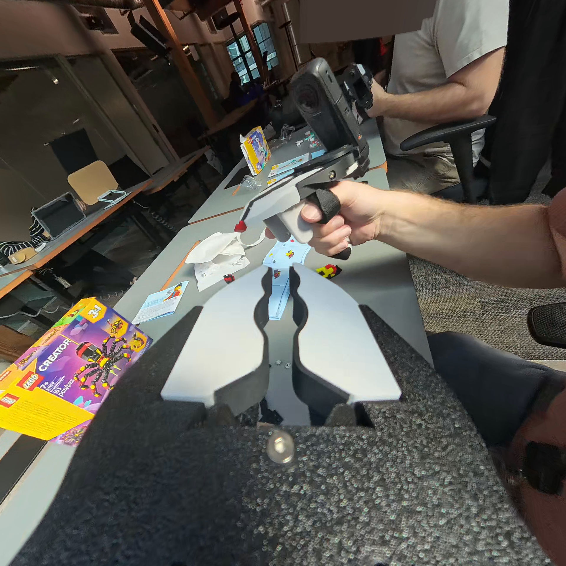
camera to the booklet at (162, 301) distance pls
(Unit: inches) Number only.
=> 23.1
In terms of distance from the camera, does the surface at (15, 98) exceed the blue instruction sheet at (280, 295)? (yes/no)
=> Yes.
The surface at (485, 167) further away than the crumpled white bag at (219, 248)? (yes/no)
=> Yes.
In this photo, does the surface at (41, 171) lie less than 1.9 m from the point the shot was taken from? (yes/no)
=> No.
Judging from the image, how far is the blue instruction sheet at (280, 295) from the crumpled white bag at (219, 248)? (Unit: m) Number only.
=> 0.245
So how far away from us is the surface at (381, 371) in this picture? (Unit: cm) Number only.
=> 6.9
